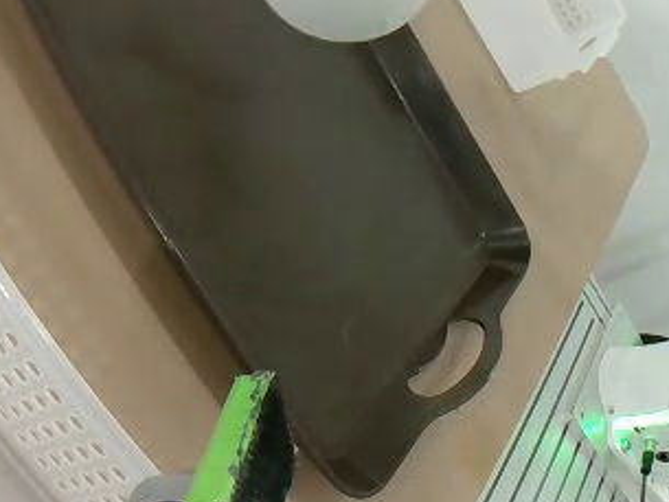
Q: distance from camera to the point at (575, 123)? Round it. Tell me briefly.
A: The point at (575, 123) lies at roughly 31 in from the camera.
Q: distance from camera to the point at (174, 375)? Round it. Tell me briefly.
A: The point at (174, 375) lies at roughly 15 in from the camera.
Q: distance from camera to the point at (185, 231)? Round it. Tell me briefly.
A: The point at (185, 231) lies at roughly 16 in from the camera.
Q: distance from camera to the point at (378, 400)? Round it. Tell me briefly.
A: The point at (378, 400) lies at roughly 18 in from the camera.
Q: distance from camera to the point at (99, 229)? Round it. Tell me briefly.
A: The point at (99, 229) lies at roughly 15 in from the camera.
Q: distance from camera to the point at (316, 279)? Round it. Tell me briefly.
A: The point at (316, 279) lies at roughly 18 in from the camera.
